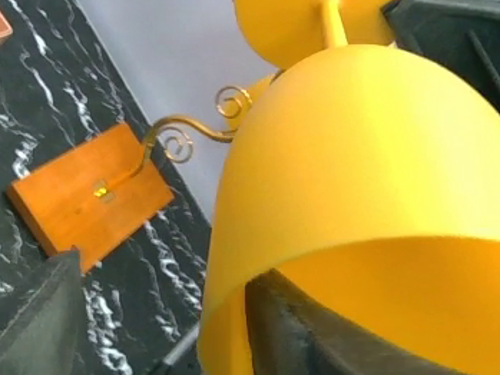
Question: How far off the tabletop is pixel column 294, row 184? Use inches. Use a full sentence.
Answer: Measured up from the tabletop, pixel column 294, row 184 is at 16.9 inches.

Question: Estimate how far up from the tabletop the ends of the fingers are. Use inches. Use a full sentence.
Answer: The fingertips are 15.0 inches off the tabletop.

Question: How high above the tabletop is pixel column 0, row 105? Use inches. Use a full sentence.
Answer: Measured up from the tabletop, pixel column 0, row 105 is at 0.0 inches.

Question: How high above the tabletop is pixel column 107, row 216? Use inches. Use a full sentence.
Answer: Measured up from the tabletop, pixel column 107, row 216 is at 0.8 inches.

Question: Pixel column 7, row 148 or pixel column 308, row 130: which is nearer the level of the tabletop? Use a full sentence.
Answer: The one that's lower is pixel column 7, row 148.

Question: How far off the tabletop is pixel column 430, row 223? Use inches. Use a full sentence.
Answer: Pixel column 430, row 223 is 17.8 inches above the tabletop.

